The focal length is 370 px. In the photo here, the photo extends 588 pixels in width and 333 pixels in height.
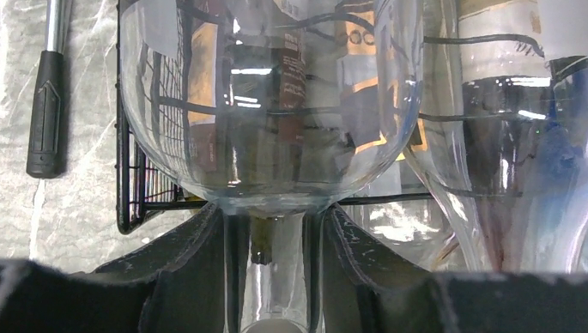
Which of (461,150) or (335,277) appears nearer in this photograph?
(335,277)

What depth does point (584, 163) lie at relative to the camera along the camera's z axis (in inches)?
4.69

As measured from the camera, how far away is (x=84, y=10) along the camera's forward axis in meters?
0.248

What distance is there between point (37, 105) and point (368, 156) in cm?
22.3

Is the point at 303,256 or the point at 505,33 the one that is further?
the point at 505,33

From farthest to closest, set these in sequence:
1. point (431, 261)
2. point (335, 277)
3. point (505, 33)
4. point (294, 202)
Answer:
point (431, 261) → point (505, 33) → point (294, 202) → point (335, 277)

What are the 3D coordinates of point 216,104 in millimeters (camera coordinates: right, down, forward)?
(-21, -17, 102)

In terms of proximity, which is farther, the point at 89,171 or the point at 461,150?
the point at 89,171

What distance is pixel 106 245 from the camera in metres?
0.249

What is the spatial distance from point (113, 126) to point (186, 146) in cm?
17.3

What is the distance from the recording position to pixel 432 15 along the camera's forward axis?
0.195 m

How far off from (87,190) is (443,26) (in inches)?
9.50

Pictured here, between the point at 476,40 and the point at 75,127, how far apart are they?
248mm

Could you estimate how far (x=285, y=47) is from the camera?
3.94 inches

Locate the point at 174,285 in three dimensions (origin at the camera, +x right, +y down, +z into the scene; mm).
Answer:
(-22, 22, 68)

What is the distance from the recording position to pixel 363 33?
107 mm

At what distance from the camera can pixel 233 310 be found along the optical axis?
122mm

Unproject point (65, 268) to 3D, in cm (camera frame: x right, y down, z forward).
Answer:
(-15.0, 6.7, 24.3)

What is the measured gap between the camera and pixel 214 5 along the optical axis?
0.321 feet

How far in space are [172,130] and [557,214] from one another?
125mm

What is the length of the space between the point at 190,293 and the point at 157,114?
0.054m

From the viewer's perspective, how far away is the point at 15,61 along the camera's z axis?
0.782ft

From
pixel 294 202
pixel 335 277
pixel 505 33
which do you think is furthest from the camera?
pixel 505 33
